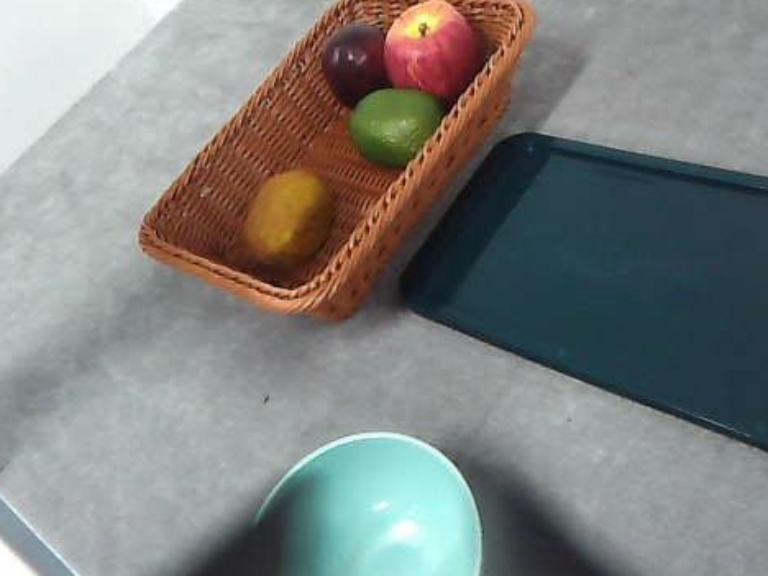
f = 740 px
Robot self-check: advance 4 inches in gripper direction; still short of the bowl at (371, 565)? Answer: yes
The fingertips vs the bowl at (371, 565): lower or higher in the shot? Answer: higher
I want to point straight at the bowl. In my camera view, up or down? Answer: down
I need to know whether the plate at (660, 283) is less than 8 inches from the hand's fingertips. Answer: no
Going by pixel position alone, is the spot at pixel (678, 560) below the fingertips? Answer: yes
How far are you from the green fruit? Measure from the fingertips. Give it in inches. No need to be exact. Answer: 17 inches
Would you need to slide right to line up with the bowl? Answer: no
